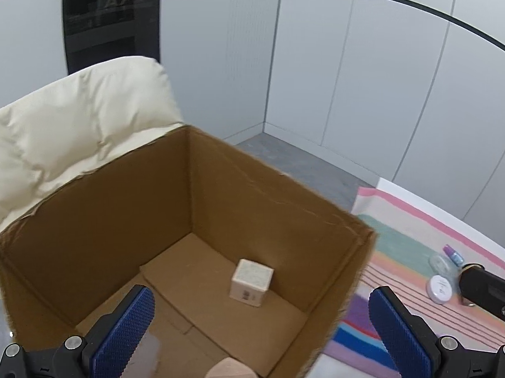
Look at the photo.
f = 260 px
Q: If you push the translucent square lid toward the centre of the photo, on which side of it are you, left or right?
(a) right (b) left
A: (b) left
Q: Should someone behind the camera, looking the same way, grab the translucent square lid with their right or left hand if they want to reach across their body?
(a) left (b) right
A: (b) right
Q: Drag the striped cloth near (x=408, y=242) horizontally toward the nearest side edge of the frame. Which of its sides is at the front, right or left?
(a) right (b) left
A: (a) right
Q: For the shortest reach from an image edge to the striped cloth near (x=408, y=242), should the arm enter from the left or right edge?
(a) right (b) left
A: (a) right
